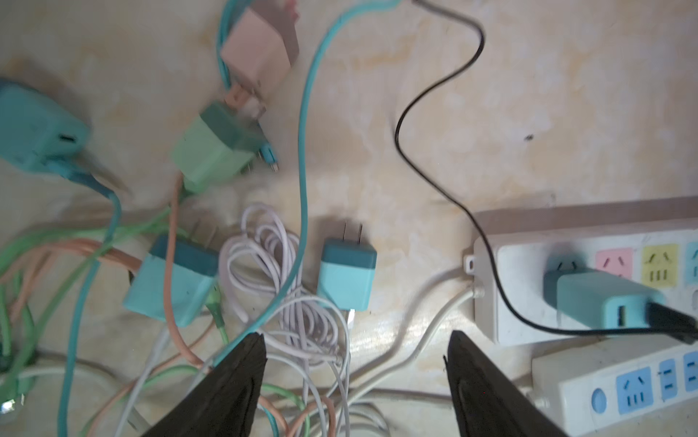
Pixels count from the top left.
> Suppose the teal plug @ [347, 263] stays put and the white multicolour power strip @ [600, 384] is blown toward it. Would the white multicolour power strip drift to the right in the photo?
No
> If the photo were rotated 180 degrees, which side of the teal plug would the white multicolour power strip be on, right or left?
Left
